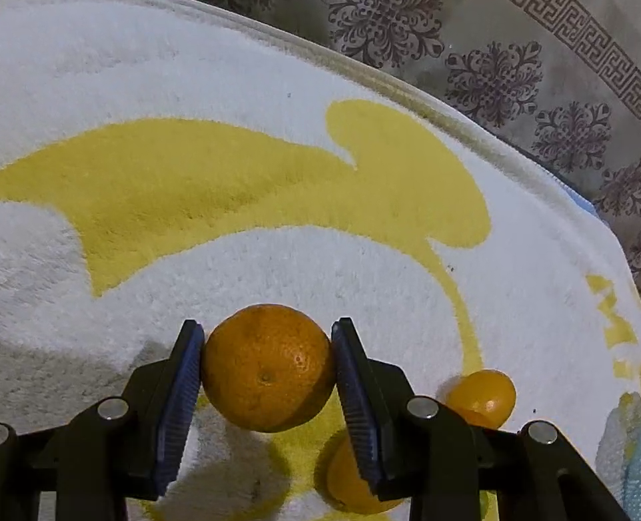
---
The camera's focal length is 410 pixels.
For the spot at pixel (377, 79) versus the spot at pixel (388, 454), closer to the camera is the spot at pixel (388, 454).
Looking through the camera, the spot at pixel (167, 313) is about 15.9 cm away.
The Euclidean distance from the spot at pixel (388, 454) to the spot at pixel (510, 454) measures 2.8 cm.
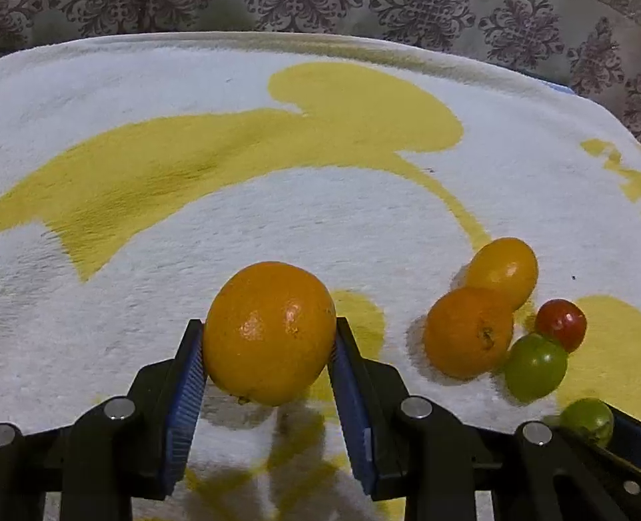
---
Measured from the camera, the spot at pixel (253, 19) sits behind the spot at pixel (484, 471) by 30.1 cm.
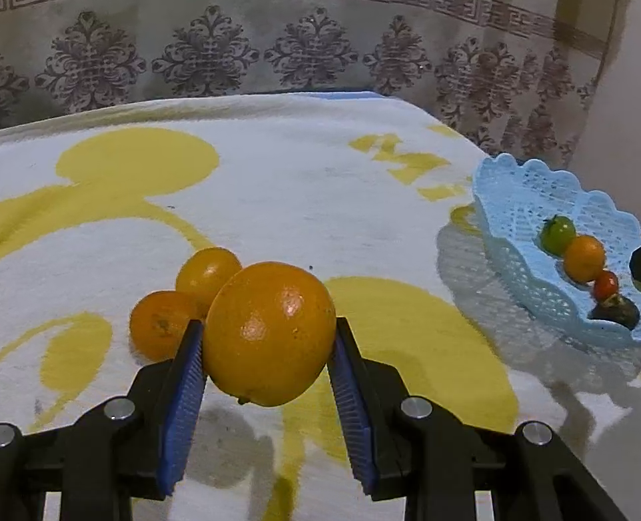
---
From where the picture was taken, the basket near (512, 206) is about 34.2 cm away.
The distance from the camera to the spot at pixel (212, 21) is 42.7 cm.
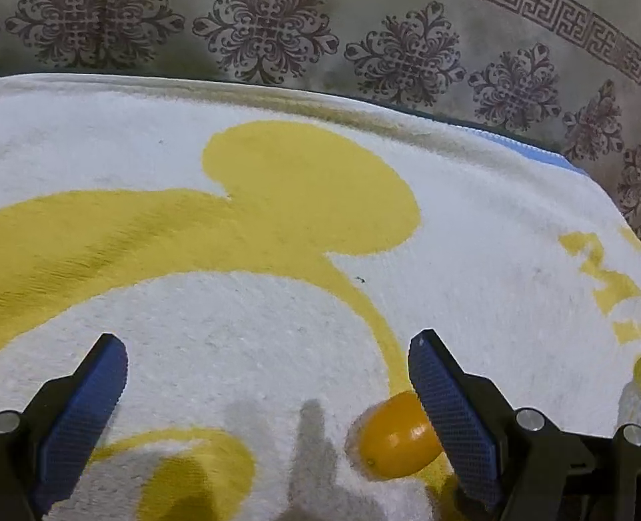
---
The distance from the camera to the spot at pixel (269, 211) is 24.2 cm.
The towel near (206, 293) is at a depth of 19.5 cm.
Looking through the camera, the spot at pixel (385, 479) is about 16.3 cm away.
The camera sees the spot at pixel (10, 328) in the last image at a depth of 14.3 cm.
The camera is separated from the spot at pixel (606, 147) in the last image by 48.8 cm.
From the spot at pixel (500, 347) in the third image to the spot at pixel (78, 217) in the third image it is 31.3 cm.
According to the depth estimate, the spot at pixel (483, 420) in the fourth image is 8.0 cm from the camera.
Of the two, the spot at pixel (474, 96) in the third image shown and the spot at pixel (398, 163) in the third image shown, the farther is the spot at pixel (474, 96) in the third image shown.
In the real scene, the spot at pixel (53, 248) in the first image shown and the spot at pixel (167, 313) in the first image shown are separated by 5.5 cm, point to point.
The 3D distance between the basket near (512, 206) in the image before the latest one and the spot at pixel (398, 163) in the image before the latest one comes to 11.9 cm.
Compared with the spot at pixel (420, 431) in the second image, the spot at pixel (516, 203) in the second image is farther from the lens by 17.7 cm.
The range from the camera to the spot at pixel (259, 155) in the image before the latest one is 37.2 cm.
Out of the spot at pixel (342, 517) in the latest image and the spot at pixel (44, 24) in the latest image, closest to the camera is the spot at pixel (342, 517) in the latest image.
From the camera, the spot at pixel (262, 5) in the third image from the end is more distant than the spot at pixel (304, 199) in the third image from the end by 14.8 cm.
